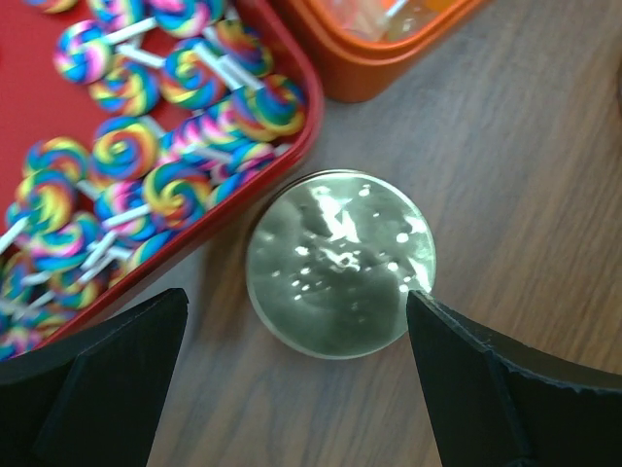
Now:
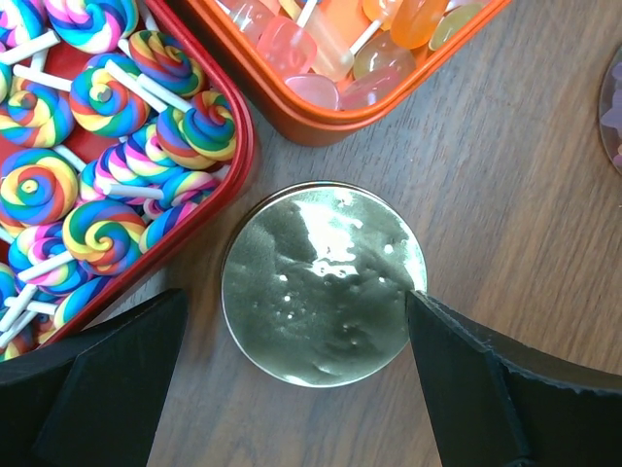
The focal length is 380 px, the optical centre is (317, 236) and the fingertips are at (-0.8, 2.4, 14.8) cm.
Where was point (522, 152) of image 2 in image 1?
[543, 118]
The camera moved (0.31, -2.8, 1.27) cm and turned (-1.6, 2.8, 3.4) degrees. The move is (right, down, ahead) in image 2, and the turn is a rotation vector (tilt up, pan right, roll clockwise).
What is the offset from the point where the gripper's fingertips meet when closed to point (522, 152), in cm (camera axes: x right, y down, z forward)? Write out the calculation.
Match in image 1: (543, 118)
Lens distortion: small
Corrected for the turn = (543, 118) rotated by (1.6, -2.8, -3.4) degrees = (513, 97)
Parallax in y = 97 - 152 = -55 px
Pixels from centre = 97 - 236 = -139 px
Depth = (focal length * move down - pixels from centre * move ahead) / parallax = (380 * (-2.8) - (-139) * 1.27) / (-55) = (-1064 - (-176.53)) / (-55) = -887.47 / (-55) = 16.1 cm
Right of the camera = (x - centre x) * depth / focal length = (522 - 317) * 16.1 / 380 = 8.7 cm
Down from the camera = (y - centre y) * depth / focal length = (152 - 236) * 16.1 / 380 = -3.6 cm
Offset = (right, down, depth) - fingertips = (8.7, -3.6, 16.1) - (-0.8, 2.4, 14.8) = (9.5, -6.0, 1.3) cm
Would the fingertips close on that exact spot? no
